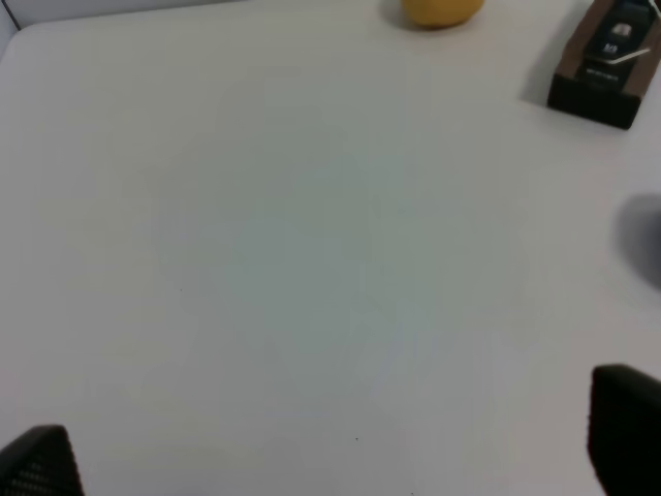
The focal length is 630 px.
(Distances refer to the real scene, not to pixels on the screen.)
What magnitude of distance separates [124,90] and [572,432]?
1.469 ft

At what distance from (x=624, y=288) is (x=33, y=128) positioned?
1.535 feet

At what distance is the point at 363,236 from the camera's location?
0.424m

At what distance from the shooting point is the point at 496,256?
1.323 feet

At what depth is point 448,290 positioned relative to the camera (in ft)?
1.279

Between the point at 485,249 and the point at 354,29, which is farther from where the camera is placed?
the point at 354,29

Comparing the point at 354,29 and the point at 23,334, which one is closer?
the point at 23,334

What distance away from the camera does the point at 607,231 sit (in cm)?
40.8

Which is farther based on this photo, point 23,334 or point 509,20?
point 509,20

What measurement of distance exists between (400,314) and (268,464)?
11.6 centimetres

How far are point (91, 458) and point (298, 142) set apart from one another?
26.8 cm

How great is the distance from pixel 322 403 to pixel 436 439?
0.064m

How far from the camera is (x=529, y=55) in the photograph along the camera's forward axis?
1.760 feet

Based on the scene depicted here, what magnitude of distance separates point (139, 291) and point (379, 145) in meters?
0.206

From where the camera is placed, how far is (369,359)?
1.194 feet

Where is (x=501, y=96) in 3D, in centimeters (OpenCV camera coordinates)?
(13.8, -11.8, 50.6)

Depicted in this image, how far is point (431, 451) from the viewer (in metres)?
0.327

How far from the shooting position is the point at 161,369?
1.221 ft

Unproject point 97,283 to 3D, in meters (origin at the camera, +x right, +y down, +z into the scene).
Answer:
(-0.153, 0.026, 0.418)

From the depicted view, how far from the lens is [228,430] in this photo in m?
0.344

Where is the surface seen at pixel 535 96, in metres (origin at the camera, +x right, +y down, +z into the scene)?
(0.163, -0.117, 0.502)
